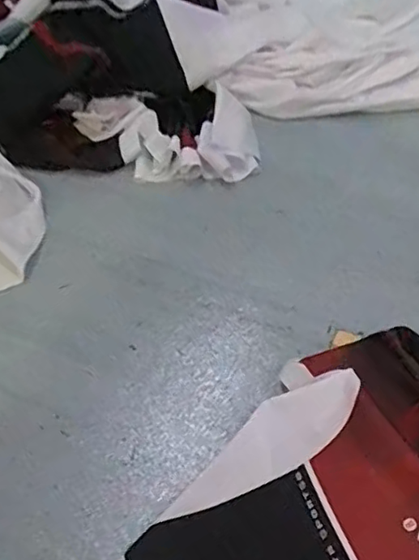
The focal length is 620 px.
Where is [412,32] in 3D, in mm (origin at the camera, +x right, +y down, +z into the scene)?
(227, -274, 707)

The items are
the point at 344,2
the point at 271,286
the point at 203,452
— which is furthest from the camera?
the point at 344,2

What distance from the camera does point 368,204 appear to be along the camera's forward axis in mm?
574

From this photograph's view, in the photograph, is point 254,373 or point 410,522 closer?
point 410,522

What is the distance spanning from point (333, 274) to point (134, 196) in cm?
21.8

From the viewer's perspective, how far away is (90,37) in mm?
704

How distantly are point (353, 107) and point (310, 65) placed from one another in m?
0.065

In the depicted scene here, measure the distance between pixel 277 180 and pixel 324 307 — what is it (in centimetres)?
17.1

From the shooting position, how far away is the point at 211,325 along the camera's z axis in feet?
1.659

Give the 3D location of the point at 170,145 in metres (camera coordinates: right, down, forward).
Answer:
(-0.036, -0.129, 0.631)

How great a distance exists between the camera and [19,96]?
0.699 metres

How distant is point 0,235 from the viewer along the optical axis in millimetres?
595

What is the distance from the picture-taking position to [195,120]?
0.690 m

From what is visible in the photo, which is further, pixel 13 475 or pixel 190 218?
pixel 190 218

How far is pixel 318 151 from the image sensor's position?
64.4 centimetres

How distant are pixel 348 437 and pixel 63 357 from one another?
0.236 metres

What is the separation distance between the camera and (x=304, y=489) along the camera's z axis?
39.8 centimetres

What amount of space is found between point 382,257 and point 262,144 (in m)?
0.195

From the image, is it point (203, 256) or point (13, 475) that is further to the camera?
point (203, 256)

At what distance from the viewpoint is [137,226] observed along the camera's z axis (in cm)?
59.5

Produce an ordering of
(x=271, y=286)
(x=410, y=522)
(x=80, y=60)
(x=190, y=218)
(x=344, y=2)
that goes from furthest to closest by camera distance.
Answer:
(x=344, y=2) > (x=80, y=60) > (x=190, y=218) > (x=271, y=286) > (x=410, y=522)

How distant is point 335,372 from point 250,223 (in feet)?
0.622

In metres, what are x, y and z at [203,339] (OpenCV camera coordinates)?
(-0.005, 0.048, 0.498)
